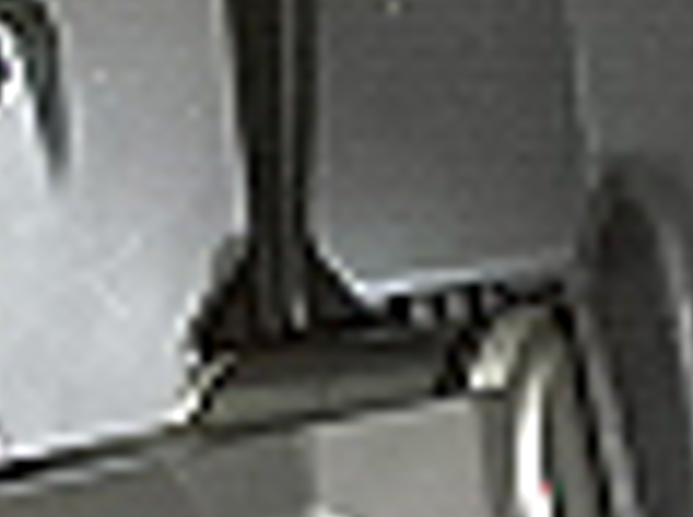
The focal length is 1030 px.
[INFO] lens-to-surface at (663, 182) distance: 16.4 inches.
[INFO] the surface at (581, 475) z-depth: 15.5 inches.
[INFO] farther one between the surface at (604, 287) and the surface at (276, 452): The surface at (604, 287).
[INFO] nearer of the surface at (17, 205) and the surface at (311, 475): The surface at (311, 475).
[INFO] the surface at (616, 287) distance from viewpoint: 16.8 inches.
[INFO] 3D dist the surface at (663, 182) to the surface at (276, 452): 7.6 inches.
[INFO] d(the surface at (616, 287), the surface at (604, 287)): 0.3 inches.
